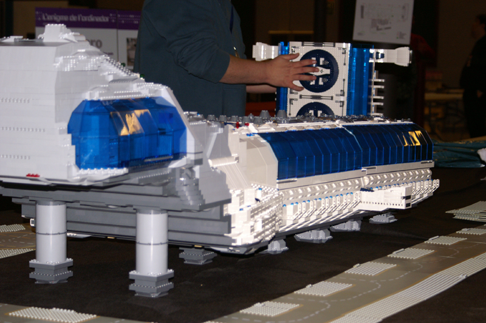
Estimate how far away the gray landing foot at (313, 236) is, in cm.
311.8
